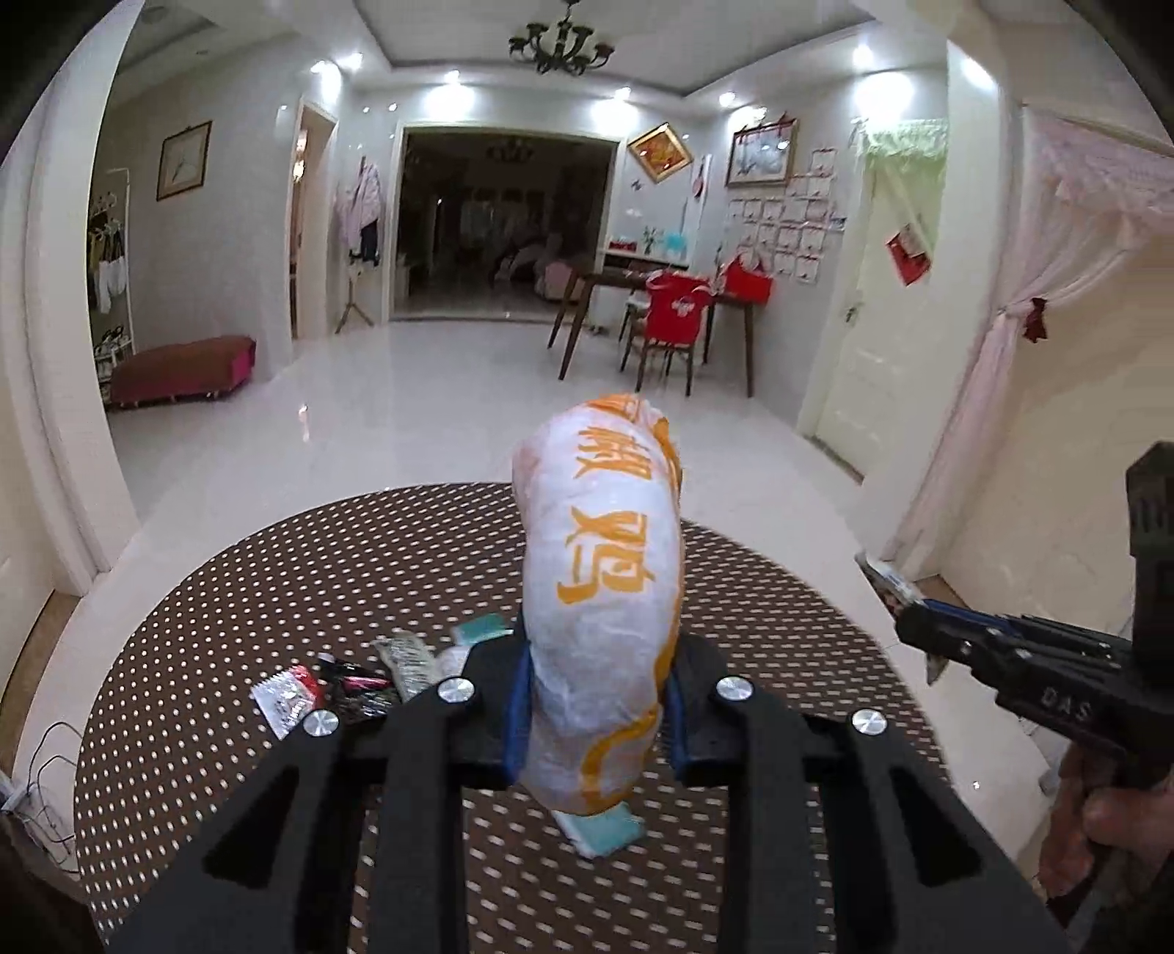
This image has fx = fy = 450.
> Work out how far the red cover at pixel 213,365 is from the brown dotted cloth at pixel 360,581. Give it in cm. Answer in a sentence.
I get 291.3 cm.
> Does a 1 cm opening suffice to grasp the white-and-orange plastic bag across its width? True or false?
false
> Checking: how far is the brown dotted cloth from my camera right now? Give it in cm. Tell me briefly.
Around 29.3 cm.
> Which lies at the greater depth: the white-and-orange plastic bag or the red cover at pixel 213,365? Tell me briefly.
The red cover, by depth.
